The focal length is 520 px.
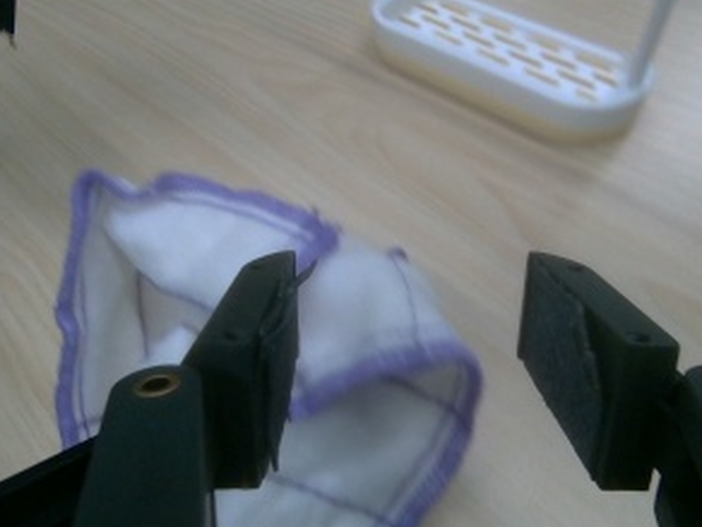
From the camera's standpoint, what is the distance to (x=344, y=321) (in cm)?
14.7

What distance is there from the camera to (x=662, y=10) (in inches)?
8.55

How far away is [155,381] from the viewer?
0.068 m

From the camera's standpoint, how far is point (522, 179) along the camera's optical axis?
25.7 centimetres

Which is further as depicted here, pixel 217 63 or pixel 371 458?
pixel 217 63

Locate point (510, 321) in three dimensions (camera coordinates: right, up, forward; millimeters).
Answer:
(66, -24, 216)

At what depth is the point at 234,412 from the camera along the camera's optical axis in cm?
7.1

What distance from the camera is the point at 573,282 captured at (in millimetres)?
86

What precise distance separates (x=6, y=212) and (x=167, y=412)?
0.277 meters

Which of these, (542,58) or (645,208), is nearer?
(645,208)

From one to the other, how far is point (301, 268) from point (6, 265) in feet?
0.621

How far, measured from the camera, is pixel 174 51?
34.8 centimetres

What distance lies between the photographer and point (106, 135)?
0.308 m

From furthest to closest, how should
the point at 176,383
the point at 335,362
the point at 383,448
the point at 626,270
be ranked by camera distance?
1. the point at 626,270
2. the point at 383,448
3. the point at 335,362
4. the point at 176,383

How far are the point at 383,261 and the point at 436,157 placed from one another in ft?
0.427

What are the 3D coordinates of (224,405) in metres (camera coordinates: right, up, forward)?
(-0.017, -0.019, 0.071)

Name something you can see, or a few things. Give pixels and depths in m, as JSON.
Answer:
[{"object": "tall loop handle", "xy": [662, 20], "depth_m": 0.220}]

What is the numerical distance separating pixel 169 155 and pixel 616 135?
239 mm
